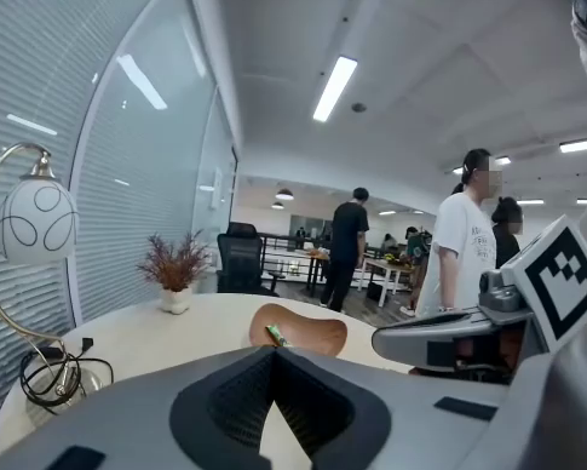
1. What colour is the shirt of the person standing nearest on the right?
The nearest person on the right is wearing a white shirt.
2. How far is the dish at (309, 331) from me, looking through this camera?
About 0.46 meters
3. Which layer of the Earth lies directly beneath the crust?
The mantle
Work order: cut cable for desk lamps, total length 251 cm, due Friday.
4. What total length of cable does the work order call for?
The work order calls for 251 cm of cable.
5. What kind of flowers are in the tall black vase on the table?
The pot on the table is white, not black, and it is short and holds a bushy reddish plant.
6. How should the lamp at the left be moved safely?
Unplug it, then lift by the base
